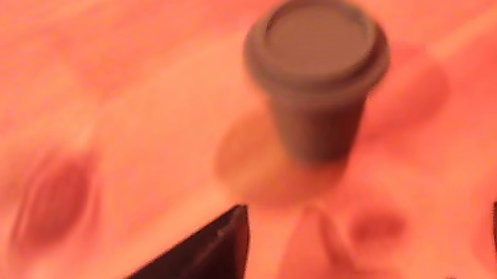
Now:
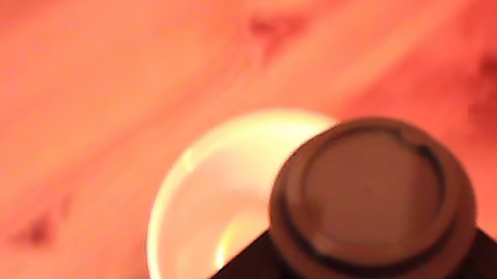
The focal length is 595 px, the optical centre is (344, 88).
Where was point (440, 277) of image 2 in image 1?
on the gripper
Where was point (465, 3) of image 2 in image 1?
out of view
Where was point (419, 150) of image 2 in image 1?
moved
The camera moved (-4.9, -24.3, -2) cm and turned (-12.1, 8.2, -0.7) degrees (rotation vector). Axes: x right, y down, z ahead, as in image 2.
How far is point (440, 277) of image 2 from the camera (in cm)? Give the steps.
Match in image 1: it moves with the camera, so can't triangulate
Depth: about 9.0 cm
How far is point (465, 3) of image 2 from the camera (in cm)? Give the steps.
Match in image 1: out of view, so can't triangulate
Depth: about 35.0 cm
